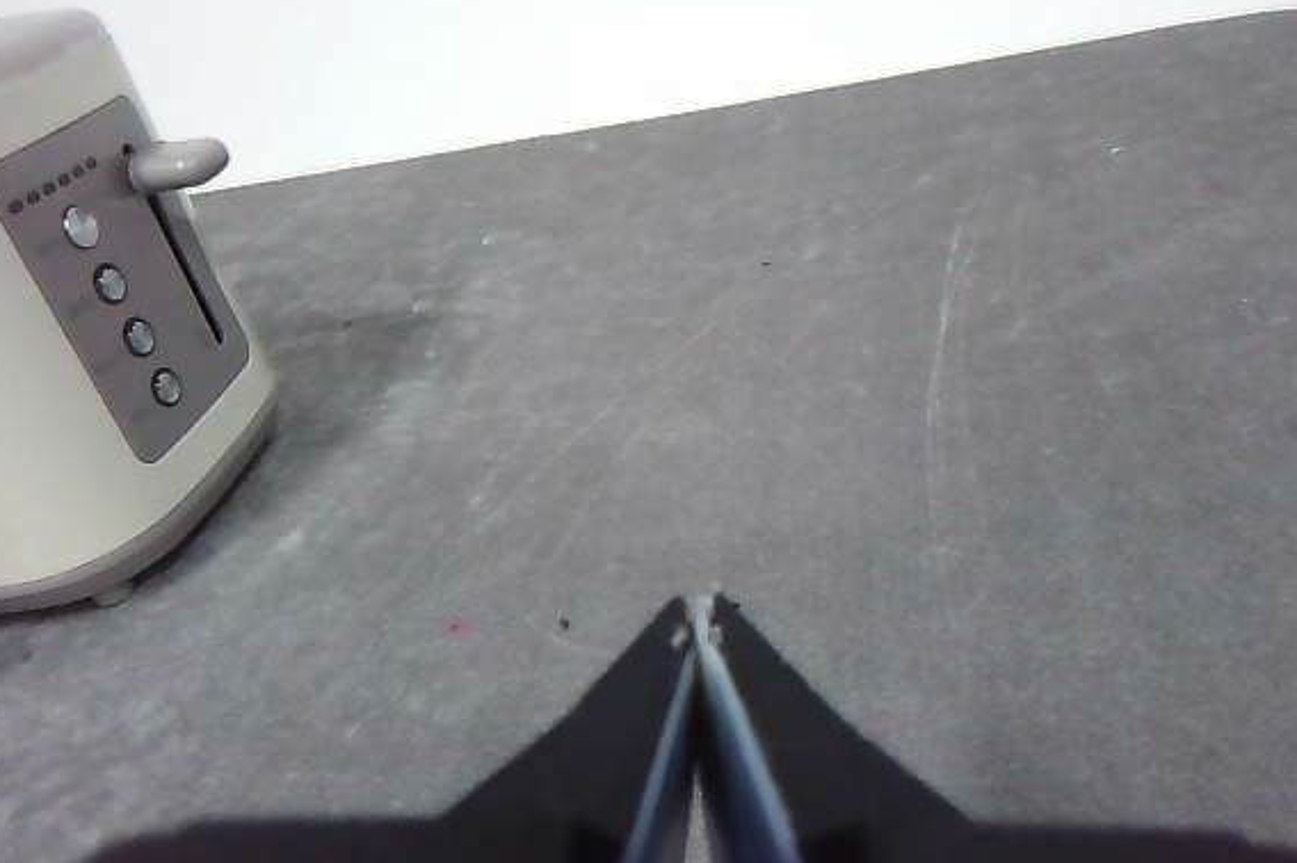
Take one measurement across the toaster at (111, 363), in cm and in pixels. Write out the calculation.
True size ≈ 19.9 cm
Edges: (111, 42), (111, 601)
Size in the image = 601 − 42 = 559 px
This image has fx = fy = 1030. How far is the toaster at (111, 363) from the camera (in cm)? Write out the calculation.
Distance = focal length × true size / size in the image = 1030 × 19.9 / 559 = 36.7 cm
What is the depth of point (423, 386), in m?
0.47
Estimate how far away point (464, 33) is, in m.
0.71
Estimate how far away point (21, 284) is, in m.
0.32
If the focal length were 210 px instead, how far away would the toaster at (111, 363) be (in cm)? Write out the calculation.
Distance = focal length × true size / size in the image = 210 × 19.9 / 559 = 7.5 cm
